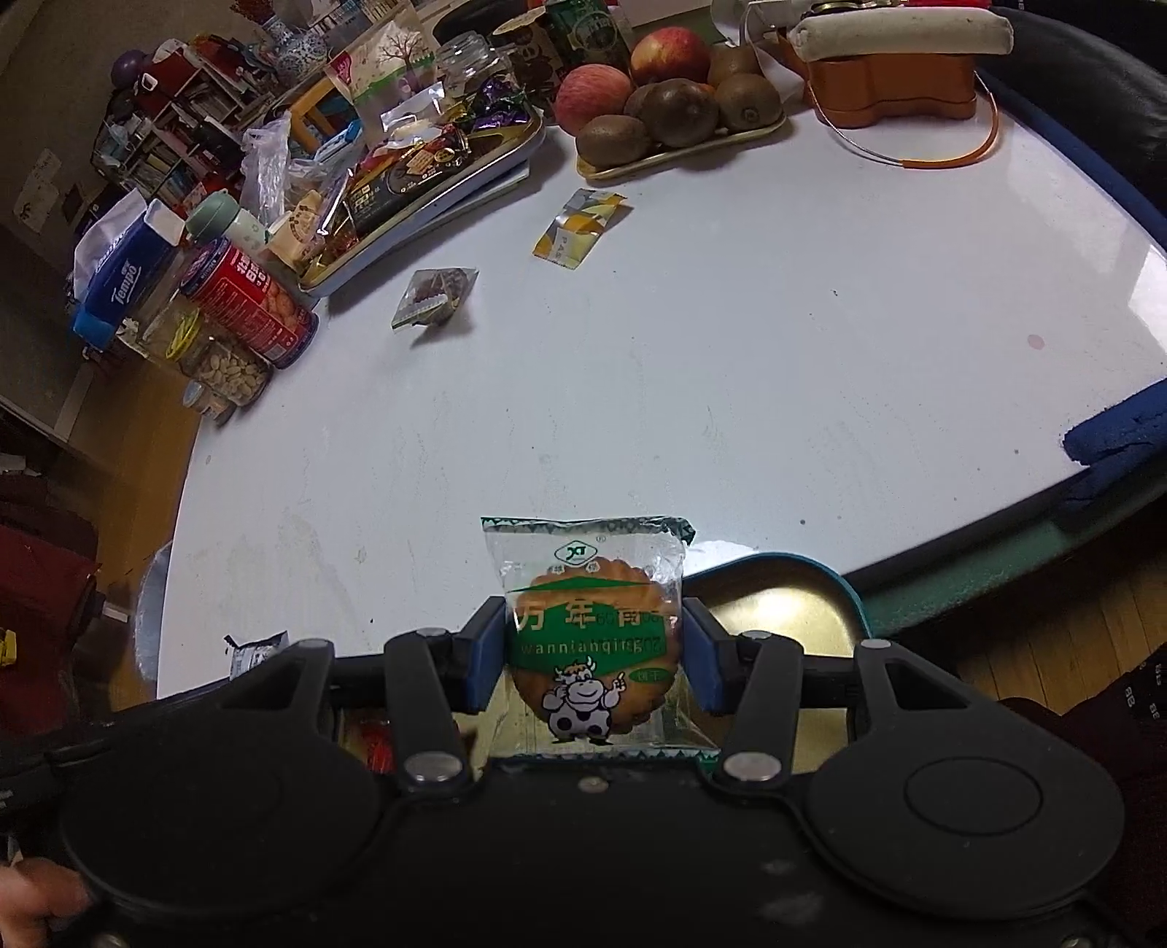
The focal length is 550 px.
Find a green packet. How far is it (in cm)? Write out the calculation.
Position in the image: (593, 591)
Endpoints: (508, 635), (679, 634)
Span in the image = √((679 − 508)² + (635 − 634)²) = 171 px
Physical span ≈ 4.2 cm
Depth = focal length × physical span ÷ span in the image = 550 × 4.2 ÷ 171 = 13.5 cm
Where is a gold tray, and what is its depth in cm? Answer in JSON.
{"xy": [589, 172], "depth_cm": 41.9}
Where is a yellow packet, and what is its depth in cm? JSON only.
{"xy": [585, 215], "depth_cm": 38.7}
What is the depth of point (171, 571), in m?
0.486
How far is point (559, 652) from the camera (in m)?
0.125
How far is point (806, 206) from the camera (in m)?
0.324
